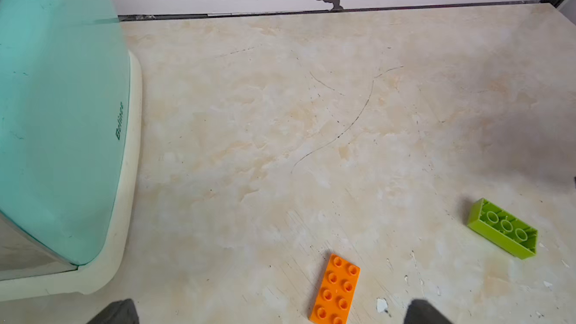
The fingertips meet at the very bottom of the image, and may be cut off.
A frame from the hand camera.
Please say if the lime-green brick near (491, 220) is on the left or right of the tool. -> Right.
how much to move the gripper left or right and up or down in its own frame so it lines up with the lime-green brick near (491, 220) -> Right by 25.5 cm, then down by 12.4 cm.
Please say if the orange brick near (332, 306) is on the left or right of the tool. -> Right.
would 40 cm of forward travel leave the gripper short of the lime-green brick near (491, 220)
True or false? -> False.
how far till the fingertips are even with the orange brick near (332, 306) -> 12.0 cm.
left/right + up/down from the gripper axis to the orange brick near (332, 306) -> Right by 6.3 cm, then down by 15.6 cm.
